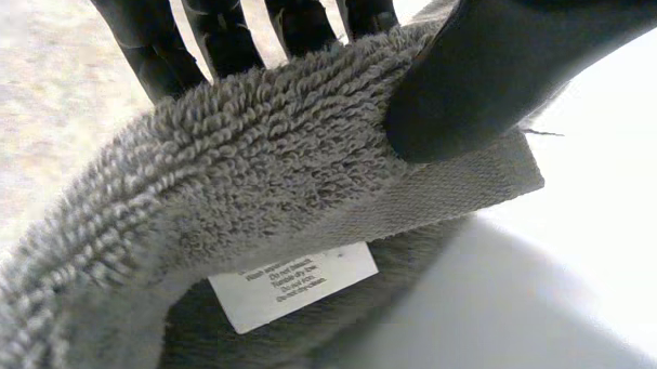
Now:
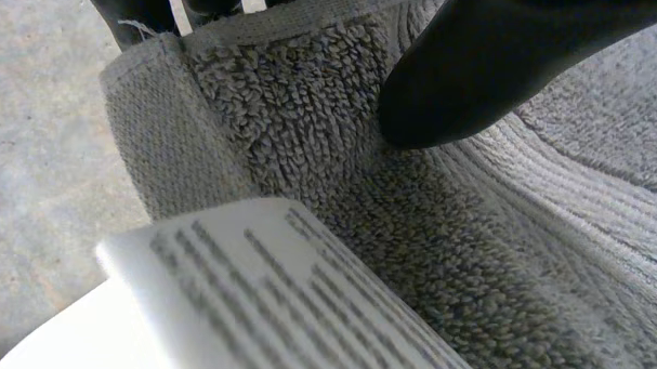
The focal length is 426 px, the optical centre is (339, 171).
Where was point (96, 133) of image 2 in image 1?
[24, 166]
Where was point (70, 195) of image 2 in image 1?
[12, 225]
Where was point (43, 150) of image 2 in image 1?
out of view
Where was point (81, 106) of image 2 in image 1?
[3, 144]
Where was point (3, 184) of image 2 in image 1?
out of view
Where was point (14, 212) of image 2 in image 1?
out of view
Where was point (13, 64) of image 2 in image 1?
out of view
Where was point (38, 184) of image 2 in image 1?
out of view
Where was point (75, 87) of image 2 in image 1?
out of view
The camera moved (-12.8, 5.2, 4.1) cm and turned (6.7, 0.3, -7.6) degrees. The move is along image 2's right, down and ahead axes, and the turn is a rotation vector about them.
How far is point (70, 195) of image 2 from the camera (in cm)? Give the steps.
Match in image 1: (12, 225)
Lens distortion: small
Without the rotation = (12, 225) rotated by (-6.7, -0.3, 7.6) degrees = (-5, 232)
Shift in x = -5 - 70 = -75 px
Pixels from centre = -5 - 339 = -344 px
Depth = (focal length * move right - pixels from centre * move ahead) / shift = (426 * (-12.8) - (-344) * 4.1) / (-75) = (-5452.8 - (-1410.4)) / (-75) = -4042.4 / (-75) = 53.9 cm
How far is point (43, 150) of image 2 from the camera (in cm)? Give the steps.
Match in image 1: out of view, so can't triangulate
Depth by eye ≈ 51.5 cm
